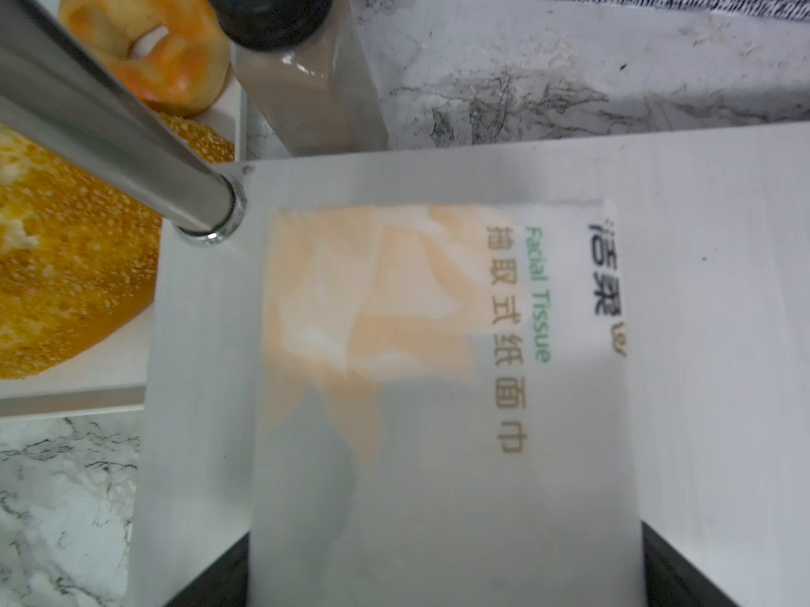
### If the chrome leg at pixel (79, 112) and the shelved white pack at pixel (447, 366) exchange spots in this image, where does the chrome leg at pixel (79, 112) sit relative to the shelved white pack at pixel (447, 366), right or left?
right

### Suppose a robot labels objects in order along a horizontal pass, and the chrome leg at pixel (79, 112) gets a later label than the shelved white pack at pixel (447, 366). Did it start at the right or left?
right

